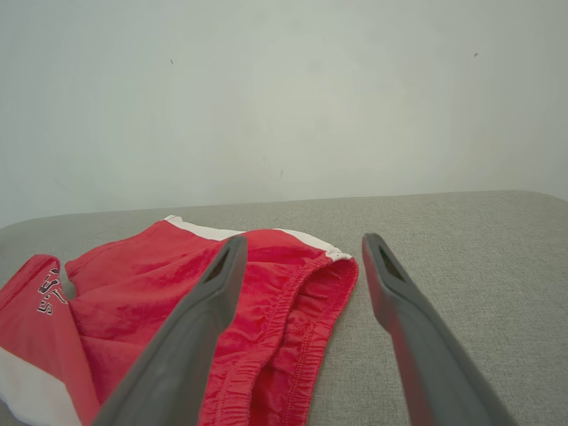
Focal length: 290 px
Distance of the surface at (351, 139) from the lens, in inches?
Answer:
23.3 inches.
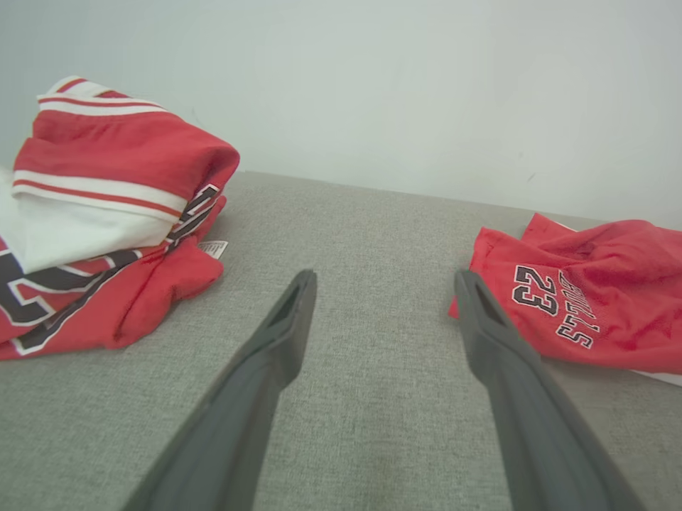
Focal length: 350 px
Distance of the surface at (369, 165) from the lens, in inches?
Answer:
23.7 inches.
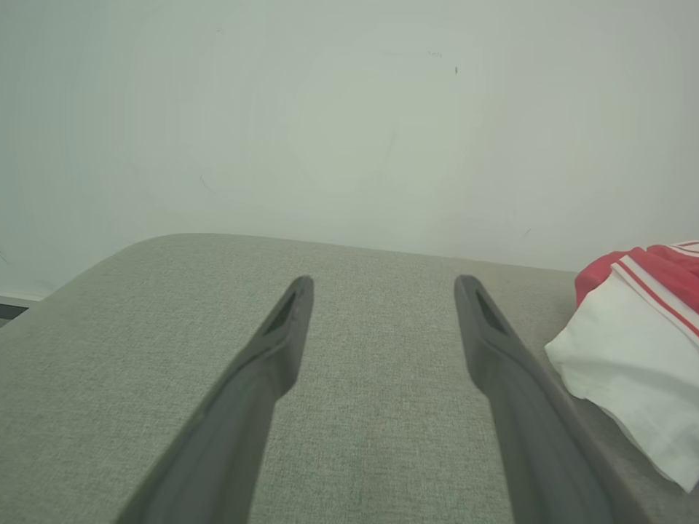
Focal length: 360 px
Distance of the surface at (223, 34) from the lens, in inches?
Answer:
21.5 inches.
